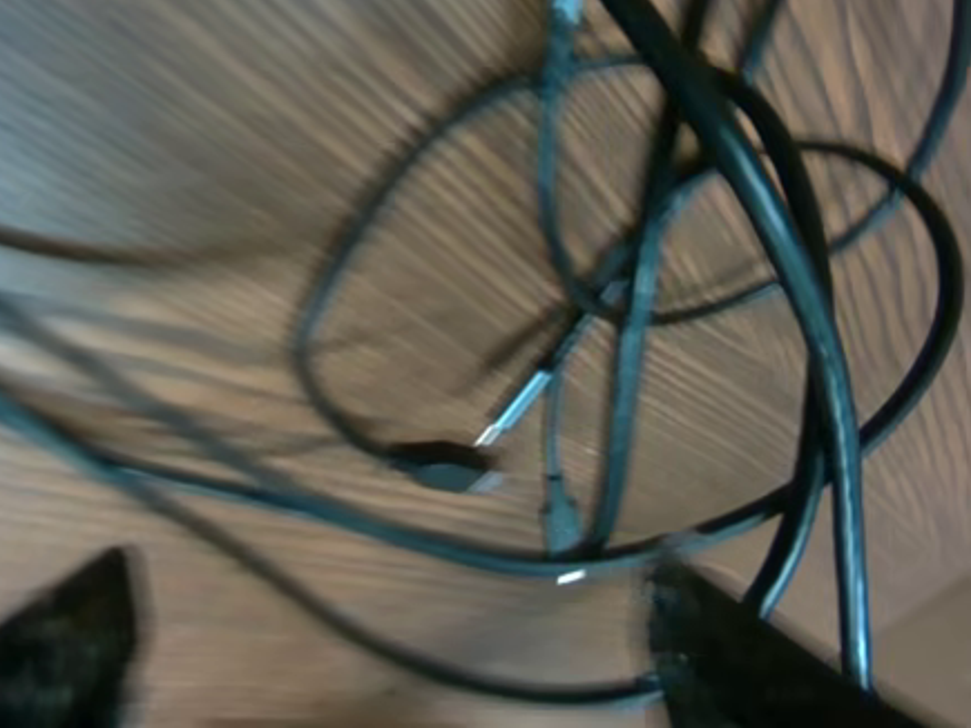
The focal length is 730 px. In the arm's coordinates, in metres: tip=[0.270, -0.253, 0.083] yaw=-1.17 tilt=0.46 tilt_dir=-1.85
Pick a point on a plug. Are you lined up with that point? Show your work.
Plug: pixel (443, 463)
Where the gripper would land: (242, 211)
Error right in the image ≈ 0.052 m
Error up in the image ≈ -0.111 m
Image right, in the arm's axes = (cos(yaw), sin(yaw)) = (cos(-1.17), sin(-1.17)) = (0.390, -0.921)
Image up, in the arm's axes = (-sin(yaw), cos(yaw)) = (0.921, 0.390)
Move = error right × image right + error up × image up = 0.052 × (0.390, -0.921) + (-0.111) × (0.921, 0.390) = (-0.082, -0.091) m
Goal = tip + move = (0.270, -0.253) + (-0.082, -0.091) = (0.188, -0.344) m
Distance to move = √((-0.082)² + (-0.091)²) = 0.122 m
Lined up (within 0.02 m)? 0.122 ≥ 0.02, so no
